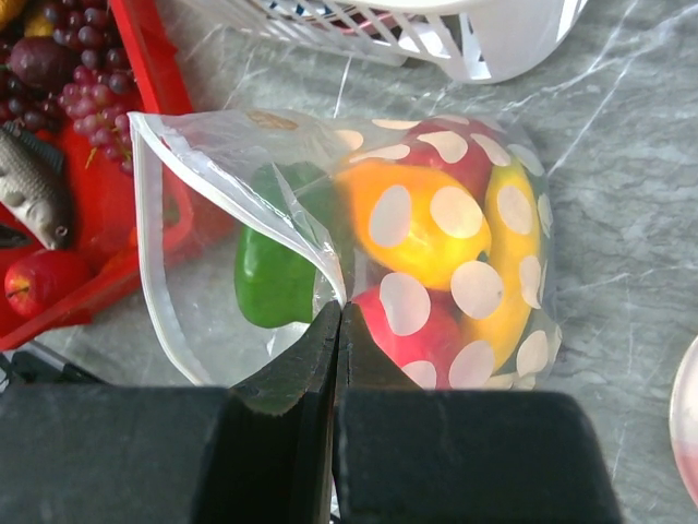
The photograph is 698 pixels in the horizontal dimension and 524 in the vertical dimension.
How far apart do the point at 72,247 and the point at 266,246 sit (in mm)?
405

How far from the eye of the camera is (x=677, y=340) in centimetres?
28.1

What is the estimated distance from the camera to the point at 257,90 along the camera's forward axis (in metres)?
0.42

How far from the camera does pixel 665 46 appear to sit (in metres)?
0.29

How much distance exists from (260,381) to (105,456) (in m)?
0.05

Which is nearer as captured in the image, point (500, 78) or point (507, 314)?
point (507, 314)

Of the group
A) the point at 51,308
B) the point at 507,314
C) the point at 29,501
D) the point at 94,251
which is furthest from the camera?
the point at 94,251

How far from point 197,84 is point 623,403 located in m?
0.47

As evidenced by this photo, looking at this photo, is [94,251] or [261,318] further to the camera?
[94,251]

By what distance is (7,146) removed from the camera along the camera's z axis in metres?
0.47

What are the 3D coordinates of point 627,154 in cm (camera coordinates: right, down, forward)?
(18.9, -7.3, 29.6)

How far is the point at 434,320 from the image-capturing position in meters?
0.20

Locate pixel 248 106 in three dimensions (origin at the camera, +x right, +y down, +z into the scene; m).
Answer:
(-0.107, -0.150, 0.419)

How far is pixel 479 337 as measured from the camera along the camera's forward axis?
21.5 centimetres

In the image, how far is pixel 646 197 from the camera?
0.955 ft

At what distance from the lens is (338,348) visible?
0.10 meters

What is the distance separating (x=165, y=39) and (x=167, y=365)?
33.9 cm
